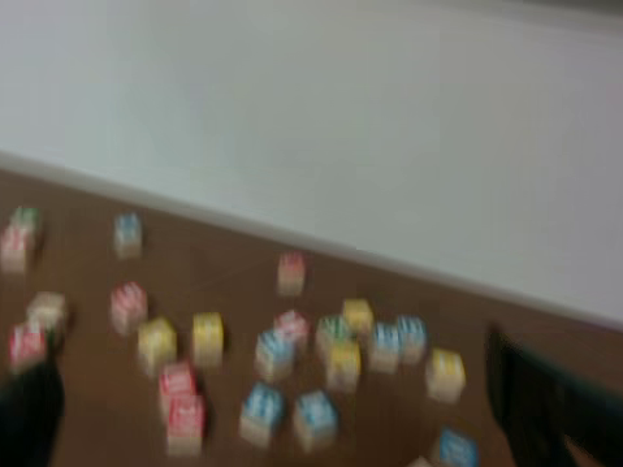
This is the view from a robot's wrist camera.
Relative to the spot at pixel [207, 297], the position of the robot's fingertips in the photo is lower.
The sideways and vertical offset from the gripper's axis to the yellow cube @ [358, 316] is 10.5cm right and 23.1cm down.
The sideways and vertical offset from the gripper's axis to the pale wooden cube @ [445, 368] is 19.1cm right and 25.5cm down.
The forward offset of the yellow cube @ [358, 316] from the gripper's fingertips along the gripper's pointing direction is 34.8cm.
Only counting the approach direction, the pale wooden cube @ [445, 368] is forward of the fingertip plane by 28.6cm.
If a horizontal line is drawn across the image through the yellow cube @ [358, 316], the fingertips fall below it.
